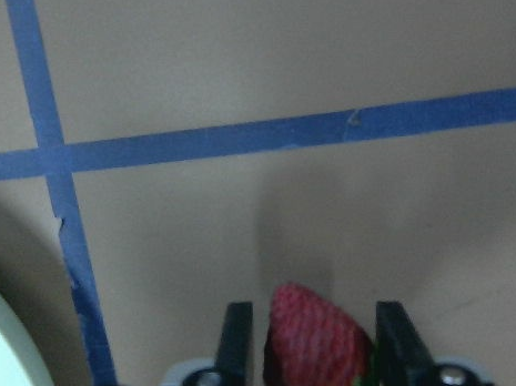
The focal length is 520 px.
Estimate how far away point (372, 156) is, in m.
0.157
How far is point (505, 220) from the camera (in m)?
0.155
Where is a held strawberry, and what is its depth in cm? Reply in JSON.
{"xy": [317, 359], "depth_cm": 13.9}
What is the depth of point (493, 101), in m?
0.149
